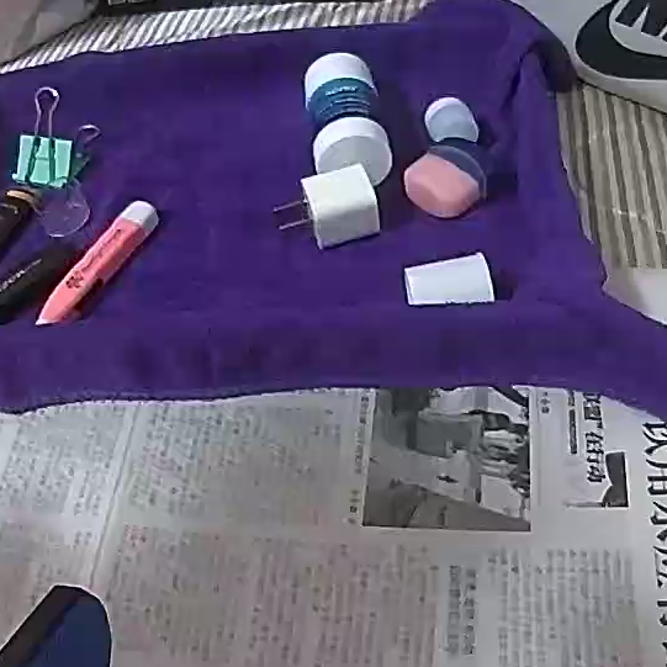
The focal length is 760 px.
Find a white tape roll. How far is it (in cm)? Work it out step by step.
Pixel: (451, 282)
Opposite edges: (406, 293), (492, 276)
Apparent size = sqrt((492 - 406)**2 + (293 - 276)**2) = 88 px
Actual size ~ 3.3 cm
Depth = focal length * actual size / apparent size = 760 * 3.3 / 88 = 28.5 cm
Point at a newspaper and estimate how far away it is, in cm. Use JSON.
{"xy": [396, 650], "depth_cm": 24.0}
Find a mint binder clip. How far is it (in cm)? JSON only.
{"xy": [51, 157], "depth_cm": 36.2}
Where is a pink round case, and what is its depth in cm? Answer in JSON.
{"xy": [445, 181], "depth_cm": 33.4}
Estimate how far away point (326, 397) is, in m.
0.299
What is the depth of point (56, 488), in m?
0.276
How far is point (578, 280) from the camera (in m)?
0.278
